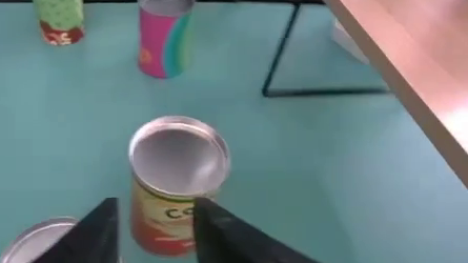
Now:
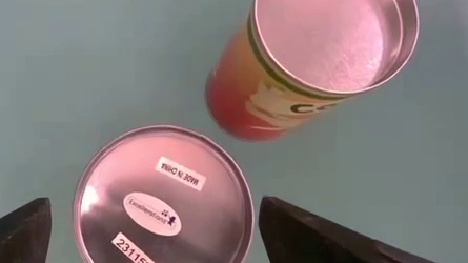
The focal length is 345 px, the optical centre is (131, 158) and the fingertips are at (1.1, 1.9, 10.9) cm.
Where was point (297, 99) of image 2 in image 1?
[165, 205]
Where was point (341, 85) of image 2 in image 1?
[188, 192]
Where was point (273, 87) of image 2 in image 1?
[148, 198]
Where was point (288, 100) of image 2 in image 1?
[161, 207]
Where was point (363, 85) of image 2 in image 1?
[203, 185]
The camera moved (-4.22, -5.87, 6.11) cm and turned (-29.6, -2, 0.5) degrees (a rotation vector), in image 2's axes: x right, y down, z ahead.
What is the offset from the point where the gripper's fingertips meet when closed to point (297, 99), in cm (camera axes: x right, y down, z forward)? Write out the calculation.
In image 1: (165, 205)
Lens distortion: small
Without the rotation = (165, 205) rotated by (29.6, 2, -0.5) degrees = (180, 19)
Disparity in x = 180 - 297 = -117 px
Pixels from centre = 180 - 131 = 49 px
Depth = (focal length * move right - pixels from centre * move ahead) / disparity = (345 * (-4.22) - 49 * 6.11) / (-117) = (-1455.9 - 299.39) / (-117) = -1755.29 / (-117) = 15.0 cm
Right of the camera = (x - centre x) * depth / focal length = (297 - 131) * 15.0 / 345 = 7.2 cm
Down from the camera = (y - centre y) * depth / focal length = (99 - 158) * 15.0 / 345 = -2.6 cm
From the fingertips = (right, down, depth) - fingertips = (7.2, -2.6, 15.0) - (1.1, 1.9, 10.9) = (6.1, -4.5, 4.1) cm
Would the fingertips close on that exact spot? no
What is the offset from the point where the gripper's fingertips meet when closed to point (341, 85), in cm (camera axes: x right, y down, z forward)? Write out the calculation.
In image 1: (188, 192)
Lens distortion: small
Without the rotation = (188, 192) rotated by (29.6, 2, -0.5) degrees = (206, 4)
Disparity in x = 206 - 341 = -135 px
Pixels from centre = 206 - 131 = 75 px
Depth = (focal length * move right - pixels from centre * move ahead) / disparity = (345 * (-4.22) - 75 * 6.11) / (-135) = (-1455.9 - 458.25) / (-135) = -1914.15 / (-135) = 14.2 cm
Right of the camera = (x - centre x) * depth / focal length = (341 - 131) * 14.2 / 345 = 8.6 cm
Down from the camera = (y - centre y) * depth / focal length = (85 - 158) * 14.2 / 345 = -3.0 cm
From the fingertips = (right, down, depth) - fingertips = (8.6, -3.0, 14.2) - (1.1, 1.9, 10.9) = (7.5, -4.9, 3.3) cm
Would the fingertips close on that exact spot? no
